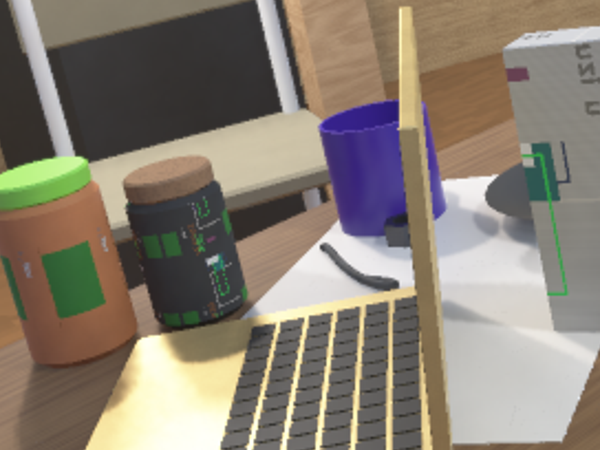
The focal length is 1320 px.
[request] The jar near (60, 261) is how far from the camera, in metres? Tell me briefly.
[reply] It's 0.898 metres away.
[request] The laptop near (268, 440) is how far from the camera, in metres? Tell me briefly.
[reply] It's 0.719 metres away.
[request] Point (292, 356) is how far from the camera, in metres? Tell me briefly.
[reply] It's 0.820 metres away.
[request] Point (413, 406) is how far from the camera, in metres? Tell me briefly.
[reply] It's 0.715 metres away.
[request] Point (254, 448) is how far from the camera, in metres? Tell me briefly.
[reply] It's 0.713 metres away.
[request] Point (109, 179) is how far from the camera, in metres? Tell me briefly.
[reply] It's 2.085 metres away.
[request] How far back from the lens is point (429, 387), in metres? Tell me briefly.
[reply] Maybe 0.574 metres.
